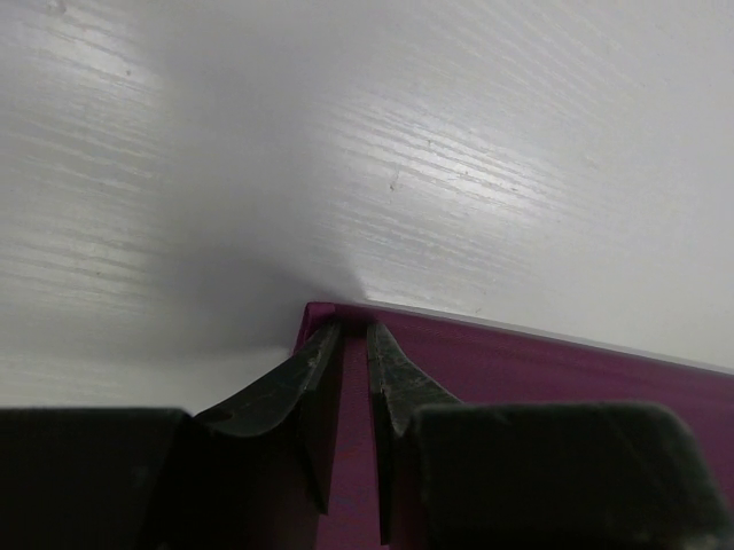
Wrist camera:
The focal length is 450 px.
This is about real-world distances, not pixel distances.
How far off is the point at [158, 118] from the point at [155, 273]? Answer in a sentence.
My estimate is 4.2 cm.
Estimate how far from the lens the point at [155, 273] is. Answer in a sentence.
It's about 12.8 cm away.
Depth estimate for the point at [276, 426], please. Answer in a sentence.
The camera is 6.5 cm from the point at [276, 426].
